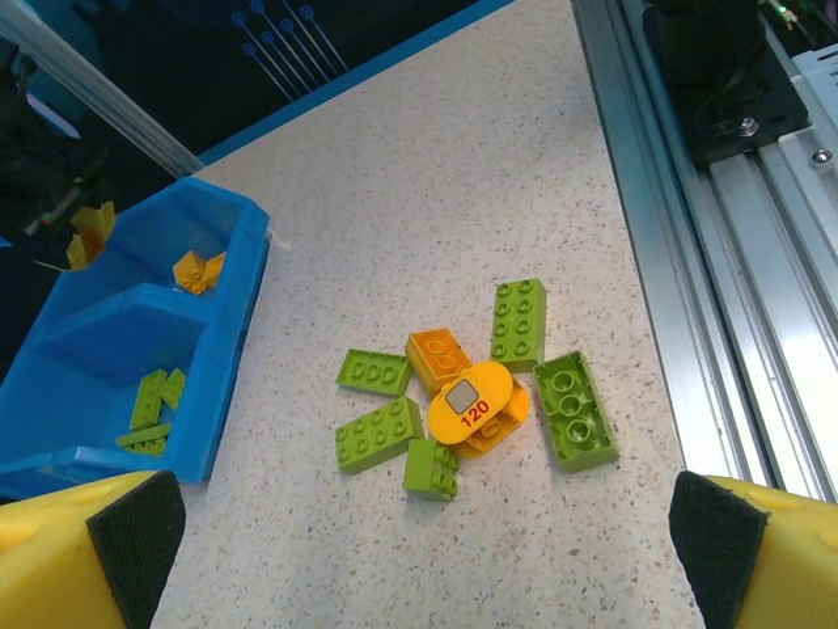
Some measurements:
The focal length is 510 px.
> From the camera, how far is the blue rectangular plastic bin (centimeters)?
48.4cm
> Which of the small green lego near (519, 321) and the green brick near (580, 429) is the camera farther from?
the small green lego
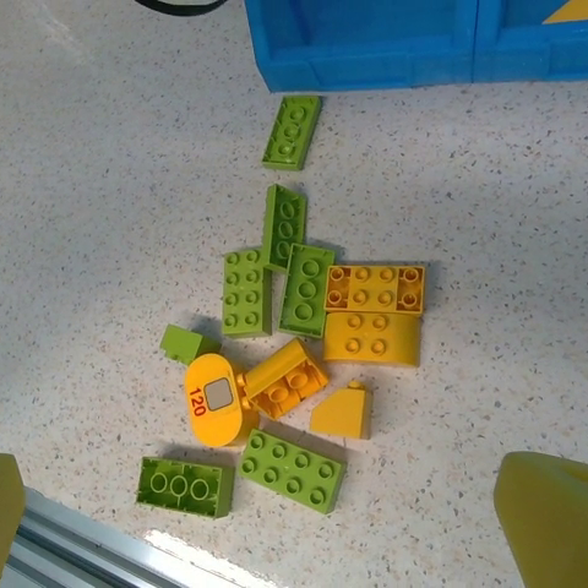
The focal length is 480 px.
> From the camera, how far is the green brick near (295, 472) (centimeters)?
30.1cm
